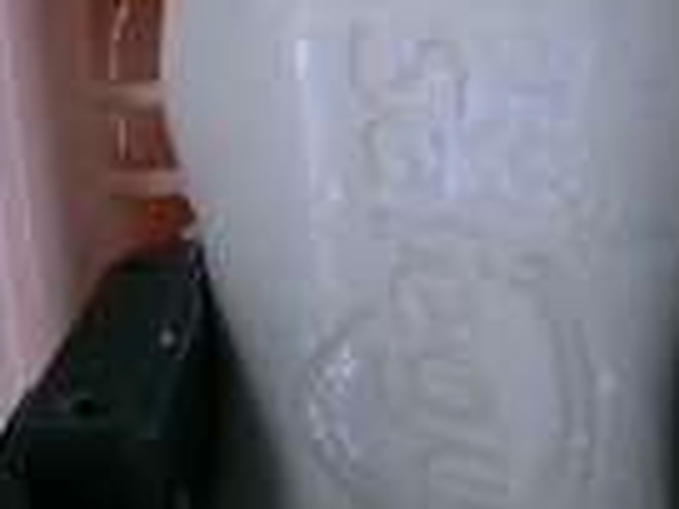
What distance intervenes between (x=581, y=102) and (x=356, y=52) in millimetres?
16

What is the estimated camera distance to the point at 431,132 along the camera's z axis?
0.238 ft

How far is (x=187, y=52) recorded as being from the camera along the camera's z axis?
0.263 ft

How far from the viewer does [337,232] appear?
0.073 meters

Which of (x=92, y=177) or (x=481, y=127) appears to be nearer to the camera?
(x=481, y=127)

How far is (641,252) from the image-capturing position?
0.075 meters

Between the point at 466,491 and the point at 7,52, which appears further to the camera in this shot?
the point at 7,52

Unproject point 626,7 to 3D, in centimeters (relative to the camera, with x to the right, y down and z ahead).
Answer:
(2.0, -1.7, 7.5)

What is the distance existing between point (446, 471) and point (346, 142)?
0.074 feet

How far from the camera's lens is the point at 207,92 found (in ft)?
0.258

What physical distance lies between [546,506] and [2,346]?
0.050m

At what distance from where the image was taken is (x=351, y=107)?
0.073 meters

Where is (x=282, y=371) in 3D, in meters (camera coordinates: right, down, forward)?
(-0.004, 0.008, 0.074)

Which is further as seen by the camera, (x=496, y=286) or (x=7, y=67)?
(x=7, y=67)

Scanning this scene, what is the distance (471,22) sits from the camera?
7.3cm

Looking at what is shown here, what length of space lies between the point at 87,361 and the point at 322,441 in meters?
0.017

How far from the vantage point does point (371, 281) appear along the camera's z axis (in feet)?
0.237

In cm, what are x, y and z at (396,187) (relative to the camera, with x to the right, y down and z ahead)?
(0.4, -0.4, 7.2)

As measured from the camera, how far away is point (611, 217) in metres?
0.074

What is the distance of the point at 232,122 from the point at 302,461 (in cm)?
2.4
